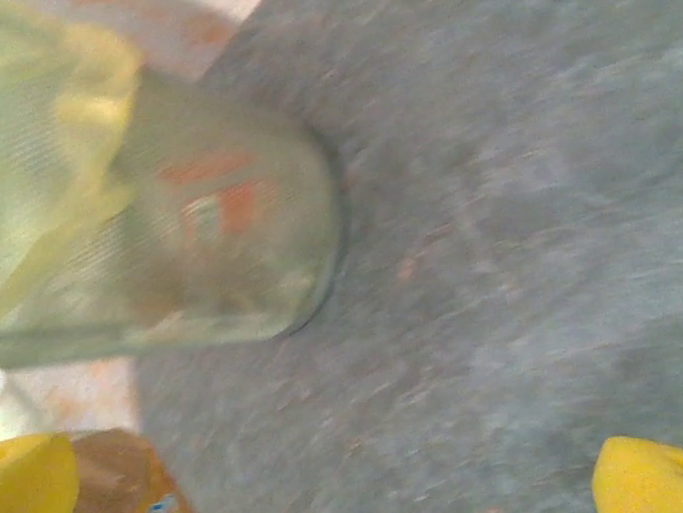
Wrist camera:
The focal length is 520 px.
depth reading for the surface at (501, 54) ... 337 mm
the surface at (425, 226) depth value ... 376 mm
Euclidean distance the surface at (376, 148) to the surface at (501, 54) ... 119 mm
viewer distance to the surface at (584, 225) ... 292 mm
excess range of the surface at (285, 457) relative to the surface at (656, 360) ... 222 mm
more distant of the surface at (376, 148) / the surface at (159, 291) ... The surface at (376, 148)
